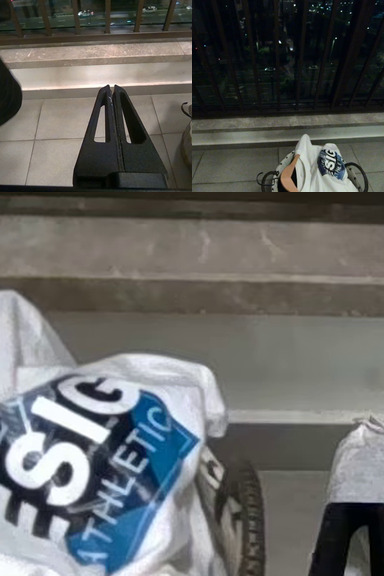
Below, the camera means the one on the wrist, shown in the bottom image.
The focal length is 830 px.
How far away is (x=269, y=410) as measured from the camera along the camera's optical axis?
895mm

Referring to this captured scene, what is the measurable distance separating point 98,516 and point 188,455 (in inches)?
2.49

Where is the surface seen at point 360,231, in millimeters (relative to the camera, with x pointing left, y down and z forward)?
(-161, -145, 795)

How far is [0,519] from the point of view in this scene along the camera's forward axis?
438 millimetres

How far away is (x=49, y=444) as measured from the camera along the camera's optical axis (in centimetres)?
47.7

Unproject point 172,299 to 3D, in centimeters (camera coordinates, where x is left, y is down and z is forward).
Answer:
(1.3, -7.6, 78.2)

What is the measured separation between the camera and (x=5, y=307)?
24.34 inches

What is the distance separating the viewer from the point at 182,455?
0.490 metres

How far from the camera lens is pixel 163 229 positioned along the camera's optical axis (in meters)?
0.815

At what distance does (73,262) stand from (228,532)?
15.27 inches

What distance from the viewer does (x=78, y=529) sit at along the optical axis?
0.471 m

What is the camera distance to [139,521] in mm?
453

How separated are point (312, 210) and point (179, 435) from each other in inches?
15.06

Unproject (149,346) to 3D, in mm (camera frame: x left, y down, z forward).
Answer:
(38, -37, 862)

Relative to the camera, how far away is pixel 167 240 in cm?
80.6
